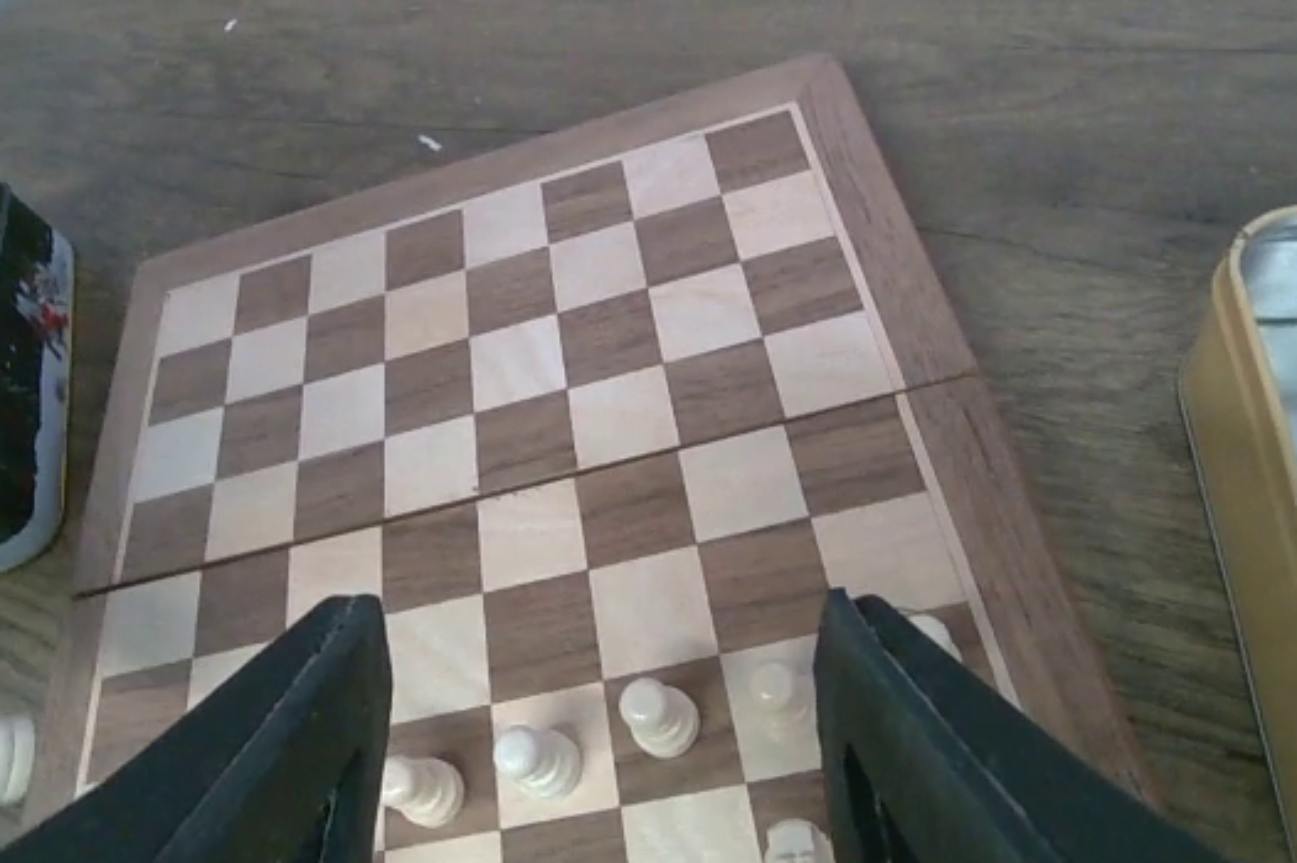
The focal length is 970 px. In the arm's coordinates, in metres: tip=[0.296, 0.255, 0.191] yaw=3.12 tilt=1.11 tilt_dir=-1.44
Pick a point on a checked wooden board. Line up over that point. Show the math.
Checked wooden board: pixel (597, 393)
Where the gripper would land: (773, 836)
Error right in the picture: about -0.045 m
Error up in the picture: about 0.126 m
Picture right, in the arm's axes = (cos(yaw), sin(yaw)) = (cos(3.12), sin(3.12)) = (-1.000, 0.022)
Picture up, in the arm's axes = (-sin(yaw), cos(yaw)) = (-0.022, -1.000)
Move = error right * picture right + error up * picture up = -0.045 * (-1.000, 0.022) + 0.126 * (-0.022, -1.000) = (0.042, -0.127) m
Goal = tip + move = (0.296, 0.255) + (0.042, -0.127) = (0.338, 0.128) m
Distance to move = sqrt(0.042^2 + (-0.127)^2) = 0.134 m
Lined up before moving (within 0.02 m)? 0.134 >= 0.02, so no
